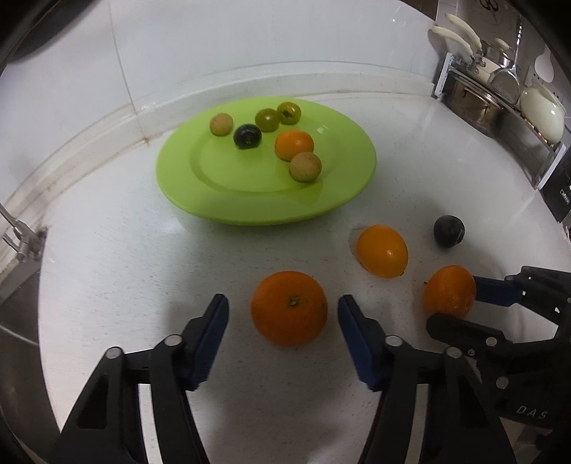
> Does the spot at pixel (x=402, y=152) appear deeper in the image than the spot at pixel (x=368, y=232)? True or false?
True
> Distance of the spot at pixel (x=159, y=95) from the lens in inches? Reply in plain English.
The distance from the camera to the spot at pixel (x=159, y=95) comes out to 8.3 in.
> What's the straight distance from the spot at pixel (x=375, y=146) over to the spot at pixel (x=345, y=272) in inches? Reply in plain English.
Taking depth into account, the spot at pixel (x=375, y=146) and the spot at pixel (x=345, y=272) are 6.8 in apart.
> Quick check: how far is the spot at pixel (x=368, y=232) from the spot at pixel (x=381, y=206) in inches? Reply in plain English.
A straight line from the spot at pixel (x=368, y=232) to the spot at pixel (x=381, y=206) would be 2.3 in long.
